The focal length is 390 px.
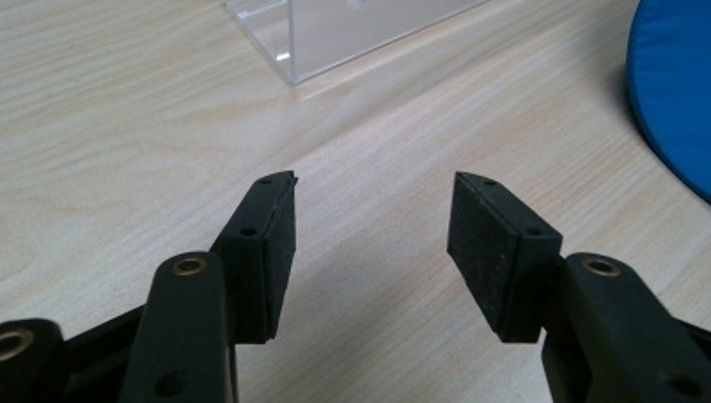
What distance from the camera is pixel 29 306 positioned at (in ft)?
0.367

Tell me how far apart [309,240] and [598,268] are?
0.086 metres

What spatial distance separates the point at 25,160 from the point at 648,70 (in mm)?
250

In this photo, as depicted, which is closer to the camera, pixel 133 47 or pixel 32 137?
pixel 32 137

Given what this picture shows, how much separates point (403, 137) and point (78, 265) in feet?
0.399

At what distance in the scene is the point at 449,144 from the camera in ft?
0.514

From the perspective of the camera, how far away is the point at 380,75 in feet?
0.561

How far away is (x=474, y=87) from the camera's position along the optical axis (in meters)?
0.173

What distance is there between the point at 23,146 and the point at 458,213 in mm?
154

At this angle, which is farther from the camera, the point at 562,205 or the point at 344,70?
the point at 344,70

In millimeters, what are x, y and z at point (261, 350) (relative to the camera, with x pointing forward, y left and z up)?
(113, 28, -44)

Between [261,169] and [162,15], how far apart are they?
3.89 inches

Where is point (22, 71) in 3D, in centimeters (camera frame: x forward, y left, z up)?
(15.3, 13.5, 5.3)

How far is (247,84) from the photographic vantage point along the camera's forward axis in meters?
0.161

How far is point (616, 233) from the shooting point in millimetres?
145

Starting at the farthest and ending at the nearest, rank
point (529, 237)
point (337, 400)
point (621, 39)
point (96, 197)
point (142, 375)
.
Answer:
1. point (621, 39)
2. point (96, 197)
3. point (337, 400)
4. point (529, 237)
5. point (142, 375)

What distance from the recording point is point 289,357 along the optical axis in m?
0.113

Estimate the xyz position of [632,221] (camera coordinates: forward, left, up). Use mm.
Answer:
(148, -106, -7)

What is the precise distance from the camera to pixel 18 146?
0.449 feet

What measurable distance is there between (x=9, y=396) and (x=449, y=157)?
14.0cm

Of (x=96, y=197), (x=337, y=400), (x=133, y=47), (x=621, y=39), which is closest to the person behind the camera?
(x=337, y=400)

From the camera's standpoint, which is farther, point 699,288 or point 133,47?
point 133,47

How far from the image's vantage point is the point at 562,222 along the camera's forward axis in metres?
0.144
